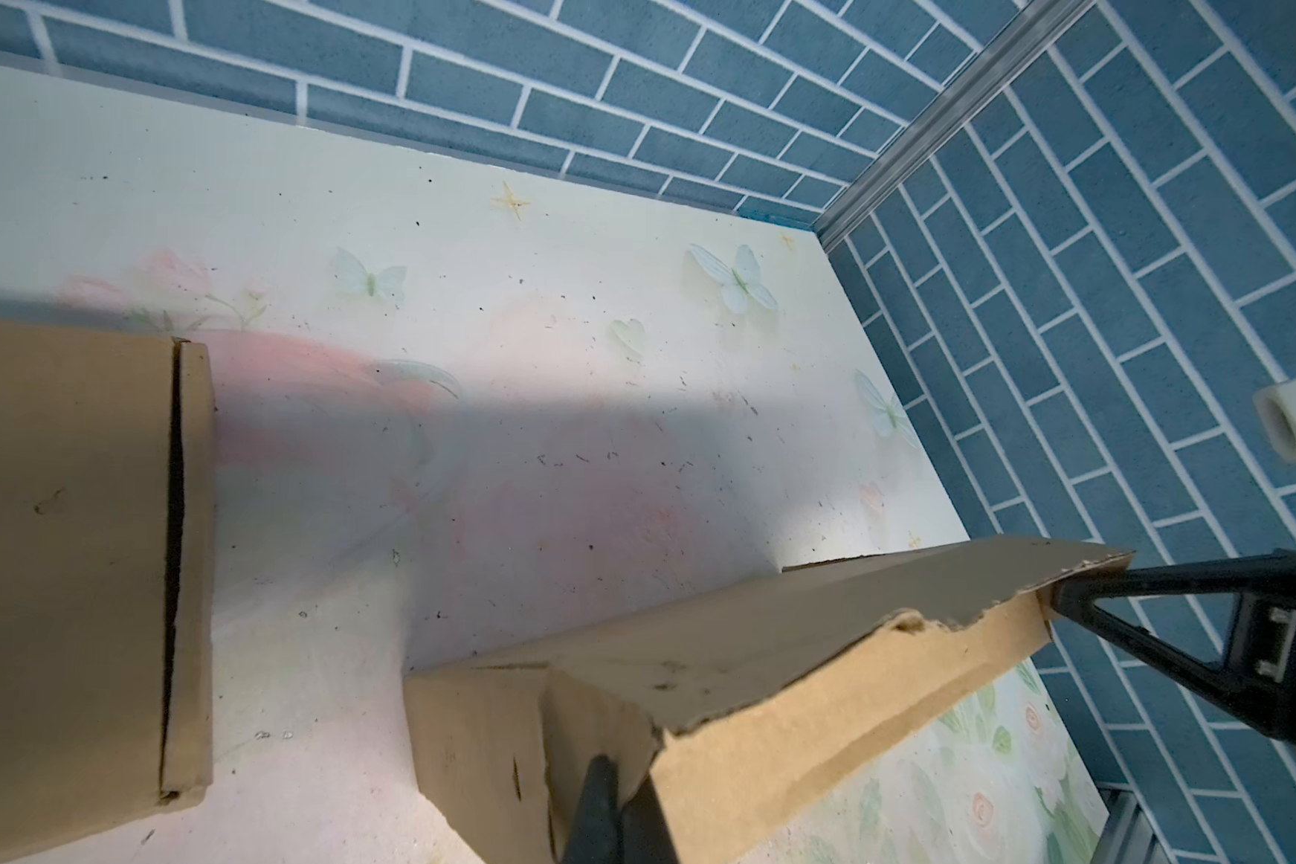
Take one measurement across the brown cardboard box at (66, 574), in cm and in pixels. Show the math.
Actual size ≈ 16.3 cm
Edge pixels: (66, 329), (66, 840)
Apparent size = 840 - 329 = 511 px
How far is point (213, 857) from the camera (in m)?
0.193
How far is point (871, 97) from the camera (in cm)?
54.3
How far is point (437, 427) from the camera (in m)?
0.304
